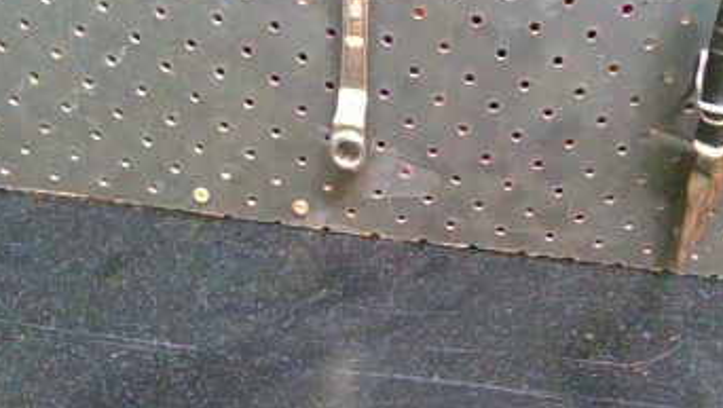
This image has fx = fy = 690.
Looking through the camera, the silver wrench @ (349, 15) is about thirty centimetres away.
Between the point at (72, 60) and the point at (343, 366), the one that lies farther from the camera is the point at (72, 60).
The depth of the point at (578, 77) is thirty-one centimetres.
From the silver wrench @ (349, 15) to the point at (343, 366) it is fifteen centimetres.
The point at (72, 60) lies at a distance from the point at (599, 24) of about twenty-four centimetres.
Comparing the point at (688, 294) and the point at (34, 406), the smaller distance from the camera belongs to the point at (34, 406).
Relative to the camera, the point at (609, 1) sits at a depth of twenty-nine centimetres.
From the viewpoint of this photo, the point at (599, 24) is thirty centimetres away.
